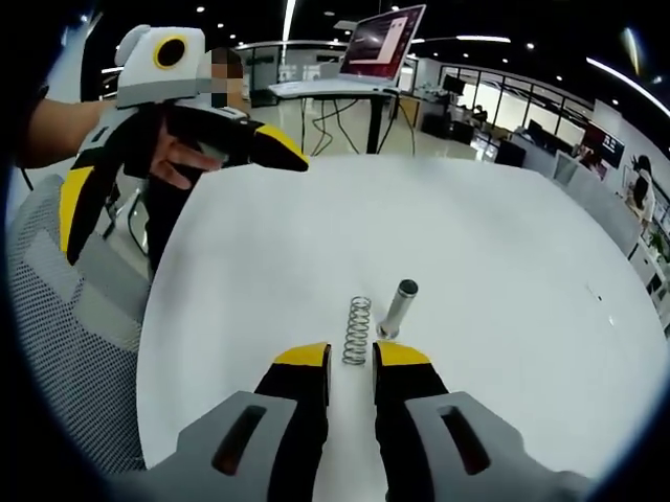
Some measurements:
Q: Between pixel x=492, y=96 and pixel x=414, y=366, what's closest to the camera? Tell me briefly.
A: Pixel x=414, y=366, I think.
Q: I'd like the distance from the camera to pixel x=431, y=152. Tell me briefly.
A: Estimated at 3.070 meters.
Q: Is there a pin in this image? Reply YES or NO.
A: YES
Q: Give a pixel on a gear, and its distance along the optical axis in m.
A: I can't find the gear in this picture.
